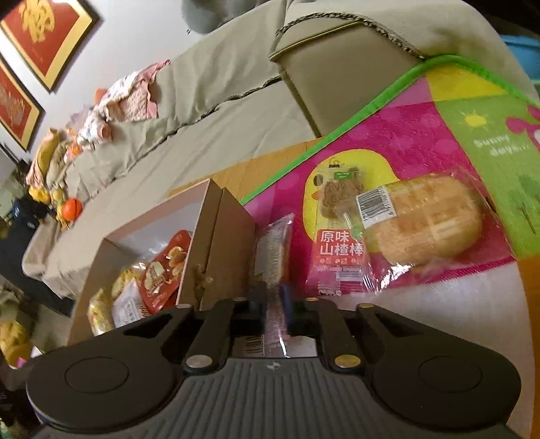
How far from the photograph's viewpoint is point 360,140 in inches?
9.26

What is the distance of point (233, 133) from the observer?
59.0 centimetres

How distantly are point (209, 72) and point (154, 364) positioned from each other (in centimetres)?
94.6

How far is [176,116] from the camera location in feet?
2.98

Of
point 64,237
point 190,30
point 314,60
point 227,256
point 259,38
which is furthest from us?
point 64,237

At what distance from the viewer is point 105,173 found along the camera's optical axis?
120.2 centimetres

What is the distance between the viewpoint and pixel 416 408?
36 millimetres

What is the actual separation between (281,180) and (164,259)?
5.68 inches

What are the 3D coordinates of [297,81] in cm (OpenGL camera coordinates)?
(2.6, 15.8, -24.1)

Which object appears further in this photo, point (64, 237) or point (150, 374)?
point (64, 237)

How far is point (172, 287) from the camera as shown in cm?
19.5

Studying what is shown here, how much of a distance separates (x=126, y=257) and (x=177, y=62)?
0.81 m

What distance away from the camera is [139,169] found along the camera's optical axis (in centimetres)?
91.0

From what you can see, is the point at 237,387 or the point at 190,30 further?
the point at 190,30

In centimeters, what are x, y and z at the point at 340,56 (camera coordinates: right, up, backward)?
(6.8, 17.3, -20.7)

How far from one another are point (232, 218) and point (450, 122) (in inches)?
9.22

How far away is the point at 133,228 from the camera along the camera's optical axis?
0.26m

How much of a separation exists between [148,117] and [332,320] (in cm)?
111.5

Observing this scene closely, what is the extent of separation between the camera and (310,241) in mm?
198

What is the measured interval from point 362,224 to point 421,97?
187mm

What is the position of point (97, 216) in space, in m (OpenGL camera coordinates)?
(-0.799, 0.050, -0.938)

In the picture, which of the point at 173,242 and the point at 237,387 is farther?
the point at 173,242

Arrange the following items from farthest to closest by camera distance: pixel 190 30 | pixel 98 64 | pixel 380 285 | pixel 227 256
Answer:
1. pixel 98 64
2. pixel 190 30
3. pixel 227 256
4. pixel 380 285
